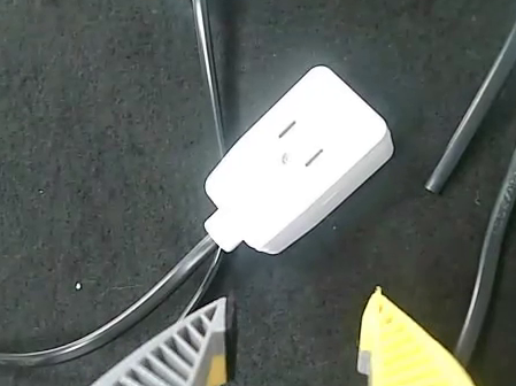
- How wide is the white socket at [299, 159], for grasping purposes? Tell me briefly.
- Best guess: 3.3 cm.
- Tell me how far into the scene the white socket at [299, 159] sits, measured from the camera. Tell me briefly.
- 14.2 cm.
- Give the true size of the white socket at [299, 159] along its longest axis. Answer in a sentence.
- I make the white socket at [299, 159] about 5.6 cm.
